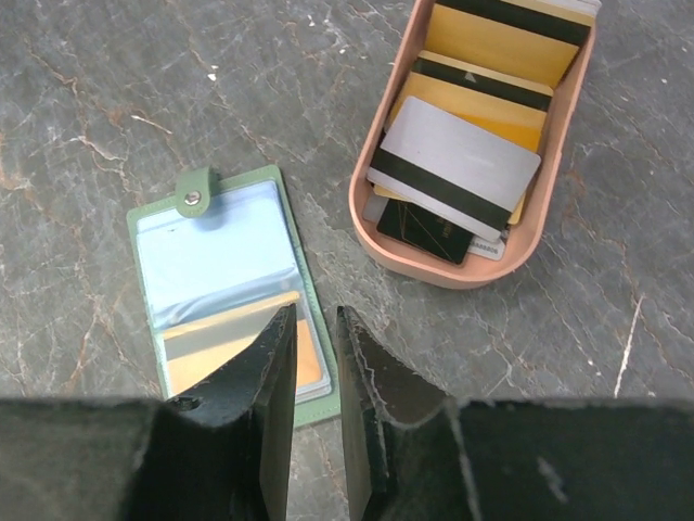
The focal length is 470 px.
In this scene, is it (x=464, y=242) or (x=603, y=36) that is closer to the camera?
(x=464, y=242)

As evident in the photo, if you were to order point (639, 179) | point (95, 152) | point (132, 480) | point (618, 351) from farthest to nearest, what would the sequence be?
point (95, 152) > point (639, 179) > point (618, 351) > point (132, 480)

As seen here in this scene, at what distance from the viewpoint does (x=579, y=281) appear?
0.279 meters

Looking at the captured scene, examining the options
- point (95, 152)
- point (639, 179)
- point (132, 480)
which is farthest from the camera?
point (95, 152)

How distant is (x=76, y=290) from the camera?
0.956 ft

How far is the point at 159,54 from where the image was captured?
12.91 inches

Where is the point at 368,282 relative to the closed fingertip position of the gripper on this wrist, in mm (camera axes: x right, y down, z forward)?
(22, -4, 135)

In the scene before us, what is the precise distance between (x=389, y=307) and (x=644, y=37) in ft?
0.793

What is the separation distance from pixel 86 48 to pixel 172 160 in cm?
11.8

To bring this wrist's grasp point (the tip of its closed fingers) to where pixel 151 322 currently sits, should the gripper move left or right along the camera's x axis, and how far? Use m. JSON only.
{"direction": "left", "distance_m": 0.109}

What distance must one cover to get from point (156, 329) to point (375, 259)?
137 mm

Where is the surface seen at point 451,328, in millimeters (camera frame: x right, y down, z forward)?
(61, 39, 276)

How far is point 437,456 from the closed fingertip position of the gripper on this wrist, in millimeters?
111

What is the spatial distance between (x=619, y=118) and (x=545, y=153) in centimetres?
6.7

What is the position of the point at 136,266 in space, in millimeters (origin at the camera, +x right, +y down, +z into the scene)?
(-135, 4, 293)

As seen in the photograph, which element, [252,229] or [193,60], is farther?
[193,60]

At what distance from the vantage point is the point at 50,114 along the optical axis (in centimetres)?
32.2

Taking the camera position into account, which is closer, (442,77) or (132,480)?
(132,480)

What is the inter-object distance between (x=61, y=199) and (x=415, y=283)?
243 millimetres

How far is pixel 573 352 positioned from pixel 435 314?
3.10 inches

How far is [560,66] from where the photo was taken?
281mm

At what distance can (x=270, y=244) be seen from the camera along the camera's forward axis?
0.283 meters

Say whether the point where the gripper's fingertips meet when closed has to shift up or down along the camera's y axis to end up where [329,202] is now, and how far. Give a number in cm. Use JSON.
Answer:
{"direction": "up", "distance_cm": 5.4}

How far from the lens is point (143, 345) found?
282mm

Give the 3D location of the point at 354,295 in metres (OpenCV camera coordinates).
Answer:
(0.004, 0.021, 0.283)

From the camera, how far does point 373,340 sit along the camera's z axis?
0.113m

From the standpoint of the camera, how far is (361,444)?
0.234ft
